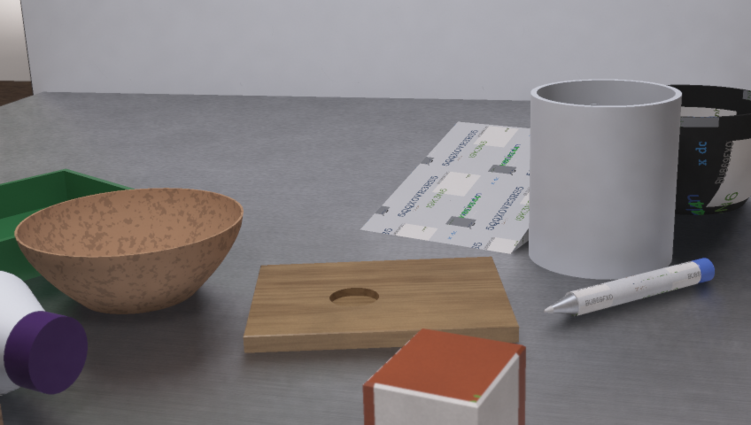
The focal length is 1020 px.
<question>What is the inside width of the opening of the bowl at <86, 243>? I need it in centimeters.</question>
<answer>10.9</answer>
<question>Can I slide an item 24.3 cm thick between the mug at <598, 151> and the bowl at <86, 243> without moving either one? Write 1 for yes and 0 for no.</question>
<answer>0</answer>
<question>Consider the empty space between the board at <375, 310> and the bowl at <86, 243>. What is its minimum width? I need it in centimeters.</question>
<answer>1.9</answer>
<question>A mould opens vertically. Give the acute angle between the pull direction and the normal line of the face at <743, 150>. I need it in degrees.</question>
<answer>85</answer>
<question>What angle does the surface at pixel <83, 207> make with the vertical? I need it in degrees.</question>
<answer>18</answer>
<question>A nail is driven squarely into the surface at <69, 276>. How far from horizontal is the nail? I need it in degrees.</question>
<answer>28</answer>
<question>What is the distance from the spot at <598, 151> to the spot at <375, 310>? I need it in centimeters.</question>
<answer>13.6</answer>
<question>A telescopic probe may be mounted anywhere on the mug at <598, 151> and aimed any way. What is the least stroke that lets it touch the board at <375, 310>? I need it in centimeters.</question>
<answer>2.6</answer>
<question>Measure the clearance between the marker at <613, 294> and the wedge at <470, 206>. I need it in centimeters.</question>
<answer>7.9</answer>
